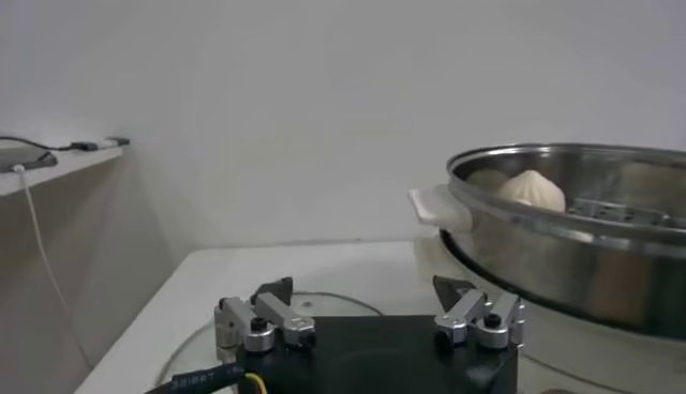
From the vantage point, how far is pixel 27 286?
0.741 m

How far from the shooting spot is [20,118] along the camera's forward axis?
0.629 m

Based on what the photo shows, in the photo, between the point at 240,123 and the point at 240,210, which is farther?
the point at 240,210

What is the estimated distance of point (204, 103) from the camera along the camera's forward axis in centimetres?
62.4

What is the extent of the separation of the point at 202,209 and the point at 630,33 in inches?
32.41

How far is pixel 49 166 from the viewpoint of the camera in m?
0.475

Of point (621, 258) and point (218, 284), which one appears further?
point (218, 284)

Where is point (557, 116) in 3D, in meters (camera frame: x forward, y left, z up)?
(0.637, -0.390, 0.158)

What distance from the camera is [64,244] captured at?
2.333ft

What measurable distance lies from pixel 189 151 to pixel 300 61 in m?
0.263

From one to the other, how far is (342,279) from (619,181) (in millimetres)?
400

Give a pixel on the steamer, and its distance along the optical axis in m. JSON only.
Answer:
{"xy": [579, 246], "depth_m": 0.230}

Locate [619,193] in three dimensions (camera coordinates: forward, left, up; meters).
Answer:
(0.434, -0.342, 0.012)

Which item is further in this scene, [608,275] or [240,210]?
[240,210]

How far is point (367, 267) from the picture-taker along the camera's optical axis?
0.614 m

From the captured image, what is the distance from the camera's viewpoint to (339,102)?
2.057 ft

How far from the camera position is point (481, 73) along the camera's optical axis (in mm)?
613

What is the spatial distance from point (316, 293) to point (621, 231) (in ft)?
1.322
